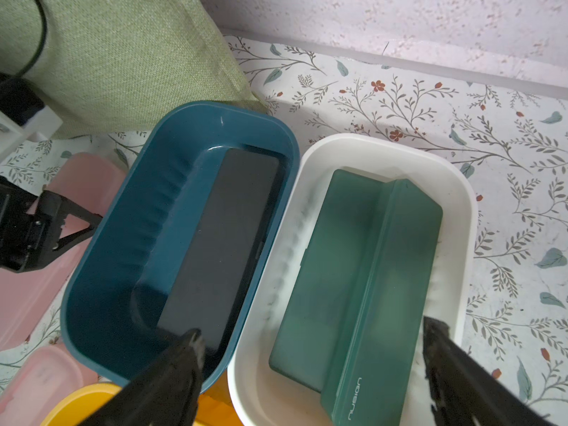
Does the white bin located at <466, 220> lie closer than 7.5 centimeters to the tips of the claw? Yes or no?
no
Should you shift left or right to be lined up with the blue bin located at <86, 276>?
left
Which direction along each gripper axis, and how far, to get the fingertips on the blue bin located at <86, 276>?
left: 21.0 centimeters, down: 6.1 centimeters, forward: 10.5 centimeters
